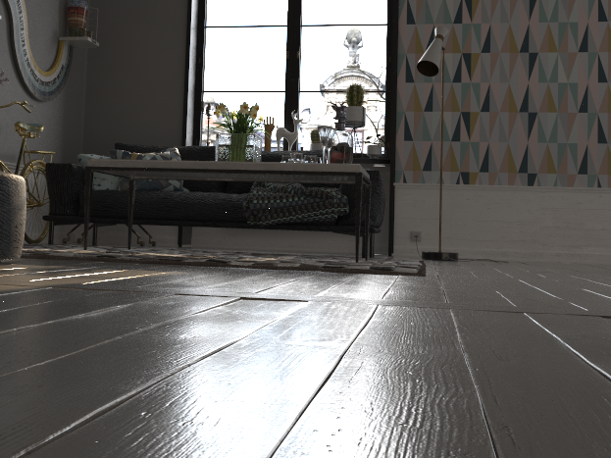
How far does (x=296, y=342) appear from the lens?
126 centimetres

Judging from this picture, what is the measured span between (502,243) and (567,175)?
2.44 feet

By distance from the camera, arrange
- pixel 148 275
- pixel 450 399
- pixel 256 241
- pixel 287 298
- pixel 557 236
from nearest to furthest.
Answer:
pixel 450 399 → pixel 287 298 → pixel 148 275 → pixel 557 236 → pixel 256 241

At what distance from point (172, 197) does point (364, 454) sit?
17.2 feet

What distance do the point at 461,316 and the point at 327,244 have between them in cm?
577

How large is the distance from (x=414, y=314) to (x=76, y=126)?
6.18 meters

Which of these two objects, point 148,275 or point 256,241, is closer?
point 148,275

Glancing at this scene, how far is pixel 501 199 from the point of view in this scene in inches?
280

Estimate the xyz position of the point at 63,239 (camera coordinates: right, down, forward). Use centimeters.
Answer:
(-202, 9, 715)

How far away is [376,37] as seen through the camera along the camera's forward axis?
125 feet

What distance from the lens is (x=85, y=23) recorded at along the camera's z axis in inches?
280

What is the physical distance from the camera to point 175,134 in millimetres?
7487

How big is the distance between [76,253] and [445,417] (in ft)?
11.0

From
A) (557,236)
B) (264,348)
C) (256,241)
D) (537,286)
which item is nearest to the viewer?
(264,348)

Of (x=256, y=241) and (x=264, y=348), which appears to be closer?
(x=264, y=348)

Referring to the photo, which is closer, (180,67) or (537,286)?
(537,286)

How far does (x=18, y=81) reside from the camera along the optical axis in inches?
249

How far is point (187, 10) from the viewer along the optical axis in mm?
7461

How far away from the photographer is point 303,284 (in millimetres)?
2653

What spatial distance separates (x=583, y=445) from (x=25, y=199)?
2.86 m

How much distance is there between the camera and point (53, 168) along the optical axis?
590 cm

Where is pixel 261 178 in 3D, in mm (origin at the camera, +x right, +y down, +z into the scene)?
(-248, -287, 4864)

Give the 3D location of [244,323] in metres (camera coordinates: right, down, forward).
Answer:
(-0.10, 0.16, 1.50)
